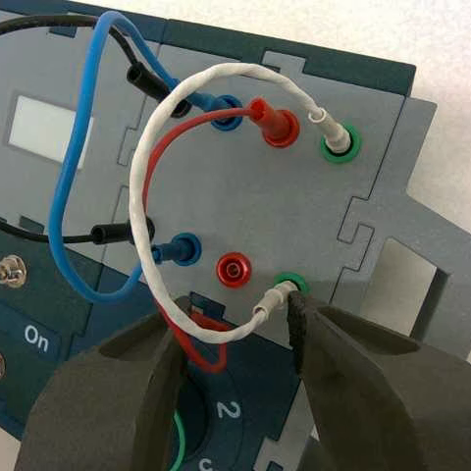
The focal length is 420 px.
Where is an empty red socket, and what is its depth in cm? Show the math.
Pixel: (234, 269)
Opposite edges: (216, 269), (251, 269)
Size in the image = 251 - 216 = 35 px
True size ≈ 1.4 cm
Depth = focal length · true size / size in the image = 420 · 1.4 / 35 = 16.8 cm
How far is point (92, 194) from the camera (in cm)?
19.0
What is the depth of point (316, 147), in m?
0.150
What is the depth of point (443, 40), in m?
0.206
